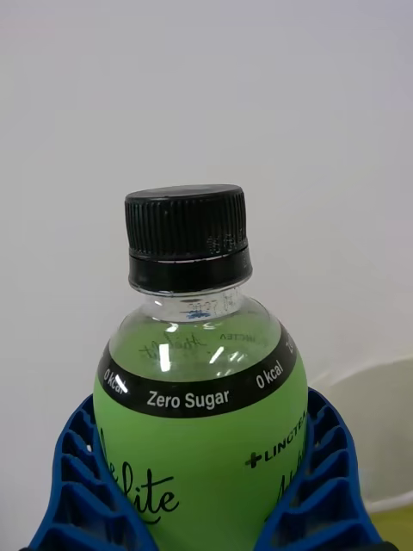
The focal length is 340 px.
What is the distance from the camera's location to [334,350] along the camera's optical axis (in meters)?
0.389

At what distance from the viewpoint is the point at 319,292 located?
15.12 inches

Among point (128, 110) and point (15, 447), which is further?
point (15, 447)

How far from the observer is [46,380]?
0.434 m

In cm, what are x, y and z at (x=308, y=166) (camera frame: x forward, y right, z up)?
(37.2, 11.4, 12.2)

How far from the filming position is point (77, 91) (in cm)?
39.4

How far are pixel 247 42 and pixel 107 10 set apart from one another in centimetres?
16.5

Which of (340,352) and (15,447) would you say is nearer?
(340,352)

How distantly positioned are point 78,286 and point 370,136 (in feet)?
1.225

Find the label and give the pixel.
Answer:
(198, 465)

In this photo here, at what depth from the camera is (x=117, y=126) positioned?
1.304ft

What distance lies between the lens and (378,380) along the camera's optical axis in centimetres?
36.1

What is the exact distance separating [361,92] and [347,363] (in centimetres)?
29.8

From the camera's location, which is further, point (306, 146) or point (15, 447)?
point (15, 447)

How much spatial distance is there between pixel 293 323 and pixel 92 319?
24.7 centimetres

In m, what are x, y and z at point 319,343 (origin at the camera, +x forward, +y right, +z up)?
(0.392, 0.133, -0.078)

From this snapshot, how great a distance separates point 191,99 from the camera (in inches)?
15.33

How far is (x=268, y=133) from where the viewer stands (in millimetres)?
381
